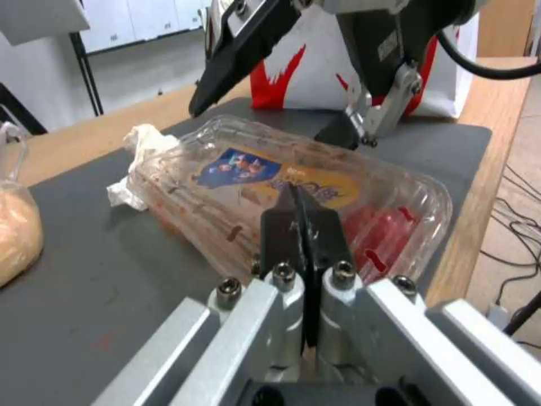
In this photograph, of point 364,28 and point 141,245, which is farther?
point 141,245

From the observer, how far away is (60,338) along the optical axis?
0.497 ft

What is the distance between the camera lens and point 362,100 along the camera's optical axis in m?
0.189

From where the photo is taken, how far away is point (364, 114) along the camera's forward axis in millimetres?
193

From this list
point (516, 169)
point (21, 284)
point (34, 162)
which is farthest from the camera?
point (516, 169)

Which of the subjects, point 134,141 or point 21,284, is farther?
point 134,141

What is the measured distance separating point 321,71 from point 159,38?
2.776 meters

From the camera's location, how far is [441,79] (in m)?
0.287

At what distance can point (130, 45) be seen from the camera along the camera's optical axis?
7.942 feet

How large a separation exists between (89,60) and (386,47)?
284.8 cm

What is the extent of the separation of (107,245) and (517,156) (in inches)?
95.97

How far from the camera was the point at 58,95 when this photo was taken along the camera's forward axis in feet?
7.289

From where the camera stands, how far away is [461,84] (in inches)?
11.86

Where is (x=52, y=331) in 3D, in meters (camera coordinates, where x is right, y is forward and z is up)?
(-0.125, 0.156, -0.055)

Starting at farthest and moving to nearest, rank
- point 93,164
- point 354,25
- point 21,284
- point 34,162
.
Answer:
point 34,162 > point 93,164 > point 21,284 > point 354,25

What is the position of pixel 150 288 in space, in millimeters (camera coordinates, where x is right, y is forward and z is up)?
(-75, 171, -40)

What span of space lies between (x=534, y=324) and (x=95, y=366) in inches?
55.29

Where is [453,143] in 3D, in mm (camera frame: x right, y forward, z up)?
(178, 263, 45)

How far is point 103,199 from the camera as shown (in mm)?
268

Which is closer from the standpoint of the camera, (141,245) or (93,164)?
(141,245)

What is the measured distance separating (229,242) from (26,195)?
0.554 ft

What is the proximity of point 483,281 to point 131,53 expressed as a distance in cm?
296.0

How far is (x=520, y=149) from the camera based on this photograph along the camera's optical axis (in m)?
1.907
